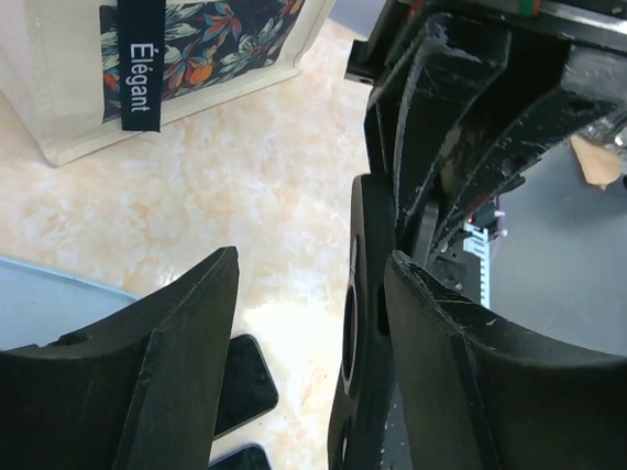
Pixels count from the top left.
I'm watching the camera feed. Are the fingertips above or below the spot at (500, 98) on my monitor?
In the shot, the fingertips are below the spot at (500, 98).
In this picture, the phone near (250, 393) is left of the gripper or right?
I'm going with left.
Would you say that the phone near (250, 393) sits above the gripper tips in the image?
No.
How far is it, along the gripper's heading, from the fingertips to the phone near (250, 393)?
3.5 centimetres more.
